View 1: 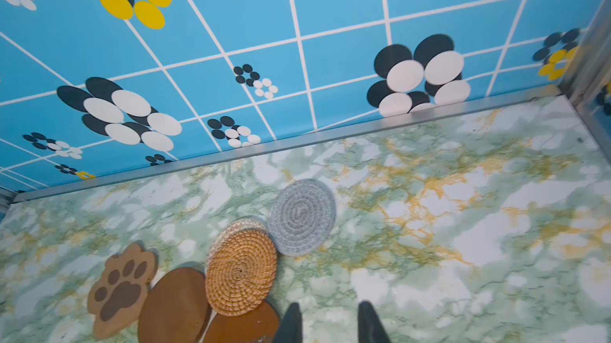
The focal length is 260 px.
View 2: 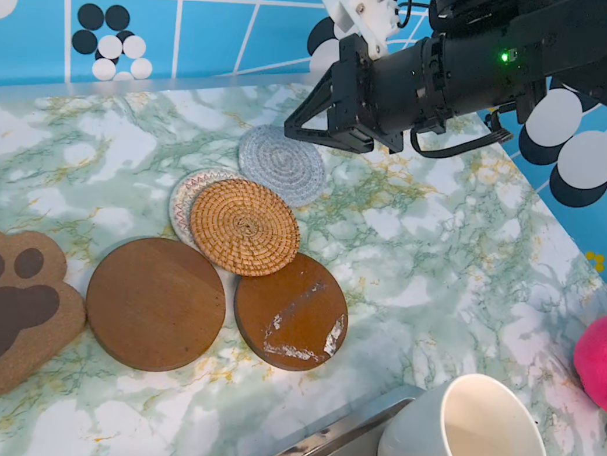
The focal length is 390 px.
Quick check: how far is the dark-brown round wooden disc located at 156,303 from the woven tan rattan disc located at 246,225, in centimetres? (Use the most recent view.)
11.4
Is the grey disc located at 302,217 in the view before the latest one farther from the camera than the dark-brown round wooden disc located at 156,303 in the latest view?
Yes.
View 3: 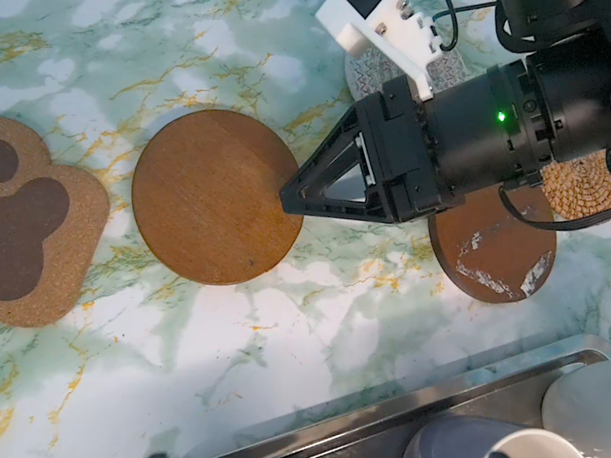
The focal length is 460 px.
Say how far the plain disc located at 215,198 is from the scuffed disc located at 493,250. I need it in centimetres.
20.8
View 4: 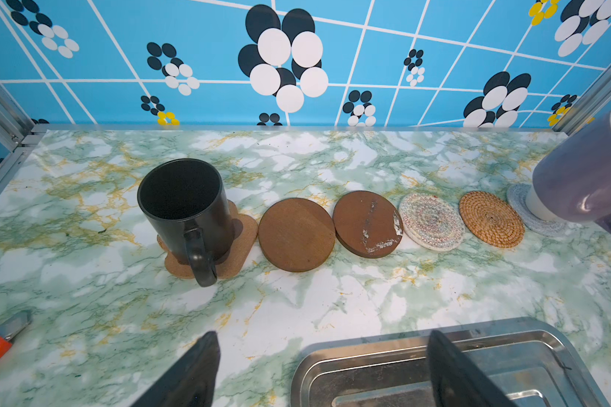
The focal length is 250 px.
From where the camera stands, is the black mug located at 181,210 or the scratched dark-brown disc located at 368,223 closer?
black mug
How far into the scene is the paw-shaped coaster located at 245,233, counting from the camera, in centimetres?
34.8
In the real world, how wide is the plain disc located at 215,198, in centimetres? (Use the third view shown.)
9.2
